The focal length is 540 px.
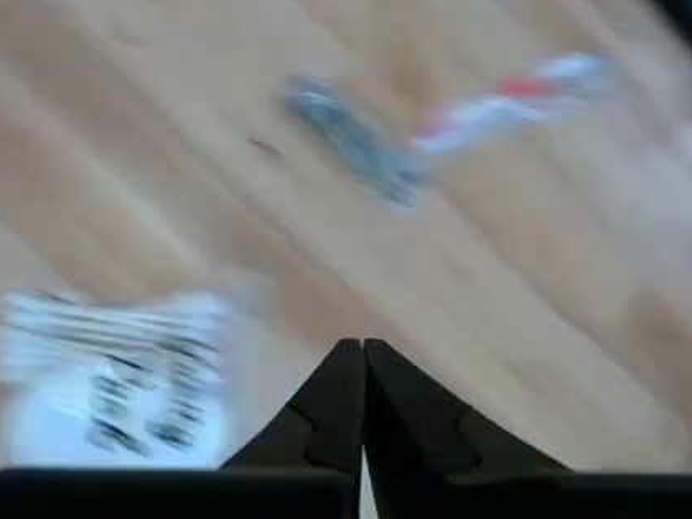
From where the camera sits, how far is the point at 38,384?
19.2 centimetres

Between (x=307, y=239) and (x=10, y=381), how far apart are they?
0.134 meters

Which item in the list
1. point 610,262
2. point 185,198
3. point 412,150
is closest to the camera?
point 185,198

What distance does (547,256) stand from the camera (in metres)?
0.310

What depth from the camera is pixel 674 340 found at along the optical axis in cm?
34.0

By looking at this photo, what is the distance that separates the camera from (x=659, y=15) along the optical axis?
1.308 feet

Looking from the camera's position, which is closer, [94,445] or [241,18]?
[94,445]

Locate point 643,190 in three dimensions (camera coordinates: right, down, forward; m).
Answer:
(0.190, -0.044, 0.355)

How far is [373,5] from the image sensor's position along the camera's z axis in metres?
0.293

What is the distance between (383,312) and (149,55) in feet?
0.523

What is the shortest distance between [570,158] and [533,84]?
5.0 centimetres

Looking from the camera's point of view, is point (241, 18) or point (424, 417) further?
point (241, 18)

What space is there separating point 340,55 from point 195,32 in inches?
2.91

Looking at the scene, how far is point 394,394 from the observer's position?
0.080m

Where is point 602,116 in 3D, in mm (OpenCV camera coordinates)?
(162, -91, 352)

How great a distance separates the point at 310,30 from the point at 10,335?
0.198 m

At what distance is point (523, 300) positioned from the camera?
297 millimetres

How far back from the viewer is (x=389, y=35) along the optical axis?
0.294 meters

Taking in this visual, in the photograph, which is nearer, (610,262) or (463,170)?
(463,170)

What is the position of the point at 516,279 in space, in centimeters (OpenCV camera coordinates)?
(9.2, 1.1, 29.7)

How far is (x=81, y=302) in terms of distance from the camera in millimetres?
204

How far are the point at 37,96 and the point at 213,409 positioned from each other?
5.82 inches

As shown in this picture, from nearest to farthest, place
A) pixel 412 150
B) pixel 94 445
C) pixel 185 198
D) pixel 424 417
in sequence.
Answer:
pixel 424 417 < pixel 94 445 < pixel 185 198 < pixel 412 150
